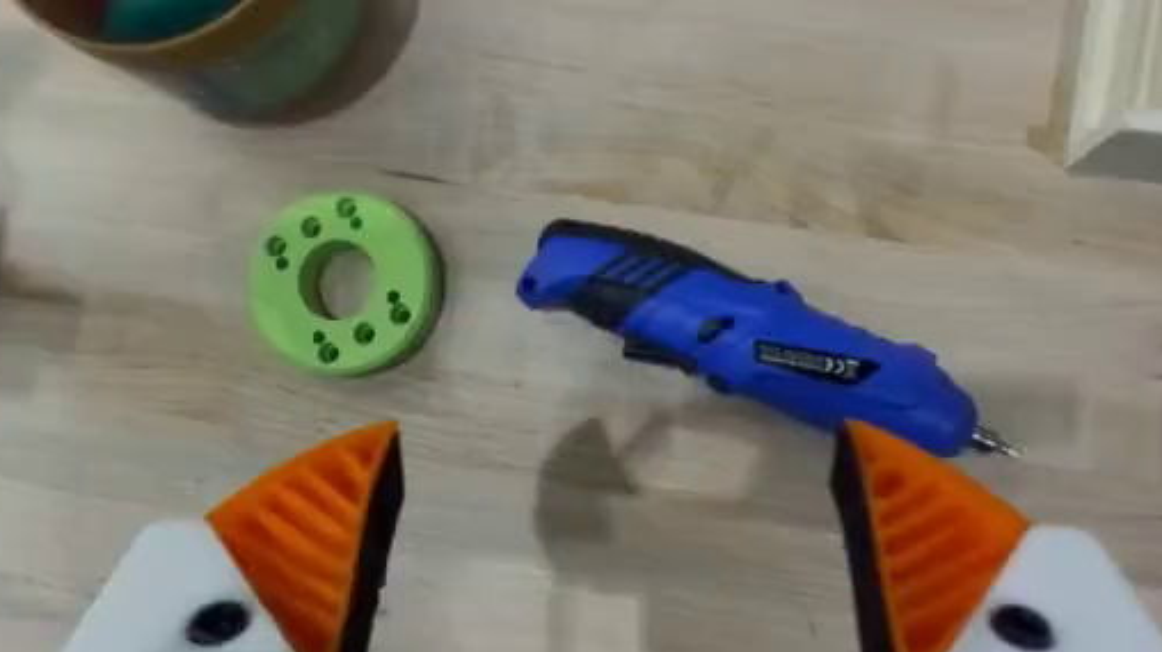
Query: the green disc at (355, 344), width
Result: 3.6 inches
